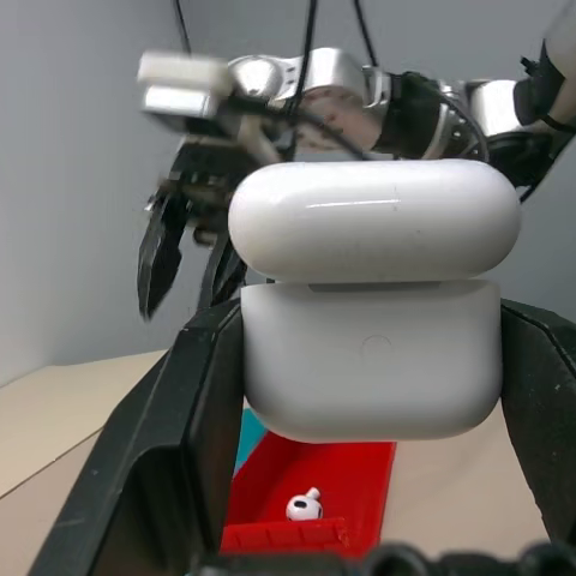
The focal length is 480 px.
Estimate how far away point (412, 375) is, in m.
0.09
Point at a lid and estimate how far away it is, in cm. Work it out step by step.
Pixel: (373, 223)
Endpoints: (228, 225), (521, 218)
Apparent size = sqrt((521 - 228)**2 + (225 - 218)**2) = 293 px
Actual size ~ 4.9 cm
Depth = focal length * actual size / apparent size = 480 * 4.9 / 293 = 8.0 cm
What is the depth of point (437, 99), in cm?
32.9
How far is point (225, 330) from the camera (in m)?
0.08
